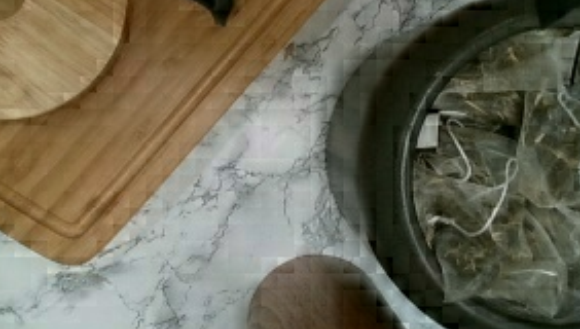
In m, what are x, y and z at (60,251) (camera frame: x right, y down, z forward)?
(-0.139, 0.053, 0.382)

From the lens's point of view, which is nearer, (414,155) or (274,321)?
(414,155)

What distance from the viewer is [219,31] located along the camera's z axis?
0.375 m

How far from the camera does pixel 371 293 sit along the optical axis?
36.3 centimetres

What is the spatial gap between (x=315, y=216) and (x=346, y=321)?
0.123m

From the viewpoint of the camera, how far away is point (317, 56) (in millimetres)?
401

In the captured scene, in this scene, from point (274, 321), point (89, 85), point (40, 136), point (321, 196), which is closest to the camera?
point (274, 321)

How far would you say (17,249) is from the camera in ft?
1.305

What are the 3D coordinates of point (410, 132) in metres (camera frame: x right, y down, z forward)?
(0.050, -0.013, 0.265)

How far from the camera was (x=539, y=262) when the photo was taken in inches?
10.35

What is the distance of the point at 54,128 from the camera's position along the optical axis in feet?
1.229

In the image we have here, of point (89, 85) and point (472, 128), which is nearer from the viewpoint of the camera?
point (472, 128)

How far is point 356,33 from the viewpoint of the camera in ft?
1.315

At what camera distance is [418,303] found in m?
0.281

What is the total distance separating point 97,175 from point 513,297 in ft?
0.786

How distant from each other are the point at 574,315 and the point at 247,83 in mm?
210

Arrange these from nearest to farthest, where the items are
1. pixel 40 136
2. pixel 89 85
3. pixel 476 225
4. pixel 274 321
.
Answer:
pixel 476 225, pixel 274 321, pixel 89 85, pixel 40 136

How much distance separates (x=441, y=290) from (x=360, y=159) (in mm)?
64

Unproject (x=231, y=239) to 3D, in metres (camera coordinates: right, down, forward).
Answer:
(-0.038, 0.048, 0.407)

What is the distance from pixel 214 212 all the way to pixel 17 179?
12.1 cm

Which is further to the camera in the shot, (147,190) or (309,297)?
(147,190)

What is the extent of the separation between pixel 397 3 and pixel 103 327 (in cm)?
27.9

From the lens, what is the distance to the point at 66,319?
404 millimetres
